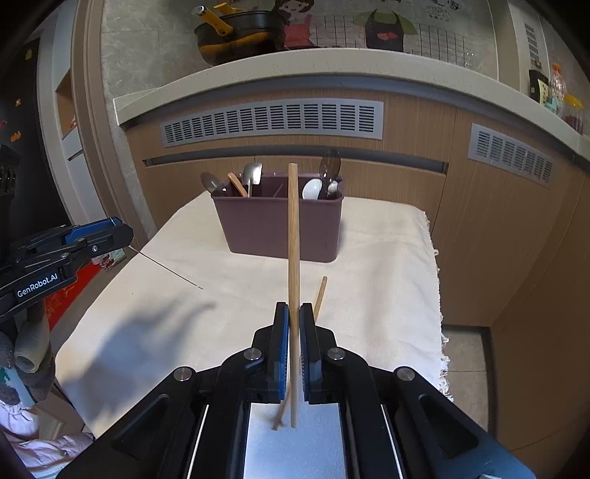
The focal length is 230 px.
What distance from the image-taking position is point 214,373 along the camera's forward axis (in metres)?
0.066

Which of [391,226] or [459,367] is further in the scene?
[459,367]

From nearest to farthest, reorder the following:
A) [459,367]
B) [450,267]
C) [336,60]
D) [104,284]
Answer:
[336,60] → [450,267] → [459,367] → [104,284]

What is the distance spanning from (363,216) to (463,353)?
0.725 m

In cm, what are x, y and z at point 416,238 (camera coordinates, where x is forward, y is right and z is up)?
(34.7, 20.9, 2.0)

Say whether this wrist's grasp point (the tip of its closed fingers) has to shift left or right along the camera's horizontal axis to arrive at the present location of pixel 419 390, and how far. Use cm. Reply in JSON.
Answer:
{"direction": "right", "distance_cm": 3.8}

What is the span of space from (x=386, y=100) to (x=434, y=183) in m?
0.201

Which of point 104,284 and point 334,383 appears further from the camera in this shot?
point 104,284

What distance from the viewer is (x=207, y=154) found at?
1.790 feet

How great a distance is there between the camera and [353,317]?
0.843 ft

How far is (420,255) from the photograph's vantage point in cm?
31.9

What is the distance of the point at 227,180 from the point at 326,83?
27.4cm

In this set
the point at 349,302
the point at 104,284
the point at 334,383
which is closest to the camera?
the point at 334,383

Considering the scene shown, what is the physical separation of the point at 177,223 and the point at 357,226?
1.265 feet

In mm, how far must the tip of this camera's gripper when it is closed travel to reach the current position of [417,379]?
82

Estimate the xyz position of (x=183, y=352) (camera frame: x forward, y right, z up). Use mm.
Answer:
(231, -133, -122)

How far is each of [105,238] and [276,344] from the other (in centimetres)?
15.0

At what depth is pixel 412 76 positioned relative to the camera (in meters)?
0.273

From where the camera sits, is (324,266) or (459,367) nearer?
(324,266)

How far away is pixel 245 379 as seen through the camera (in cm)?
6.0

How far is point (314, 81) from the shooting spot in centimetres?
35.8

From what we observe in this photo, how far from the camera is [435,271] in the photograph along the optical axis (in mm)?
299

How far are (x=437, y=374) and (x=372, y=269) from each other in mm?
173

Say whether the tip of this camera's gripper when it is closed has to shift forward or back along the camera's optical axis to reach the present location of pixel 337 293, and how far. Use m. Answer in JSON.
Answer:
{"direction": "forward", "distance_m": 0.160}

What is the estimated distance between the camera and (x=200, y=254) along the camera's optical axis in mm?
374

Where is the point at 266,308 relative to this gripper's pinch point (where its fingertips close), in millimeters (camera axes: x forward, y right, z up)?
(150, -36, -37)

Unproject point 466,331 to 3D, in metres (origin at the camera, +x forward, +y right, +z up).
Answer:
(0.693, 0.715, -0.335)
